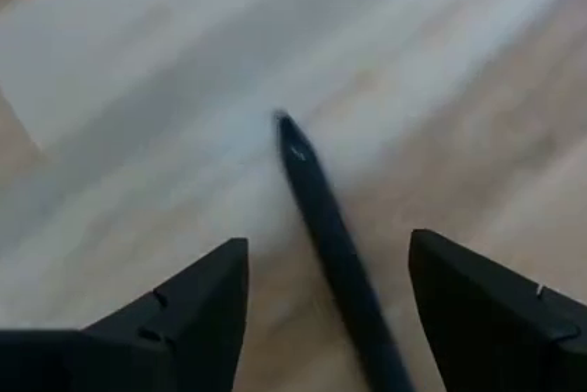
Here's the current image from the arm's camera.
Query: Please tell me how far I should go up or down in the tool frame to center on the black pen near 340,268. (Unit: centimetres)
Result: In the gripper's frame, the black pen near 340,268 sits relative to its pointing line, up or down, at 0.9 cm down.
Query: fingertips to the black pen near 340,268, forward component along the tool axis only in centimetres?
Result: The approach-axis offset between the TCP and the black pen near 340,268 is 0.8 cm.
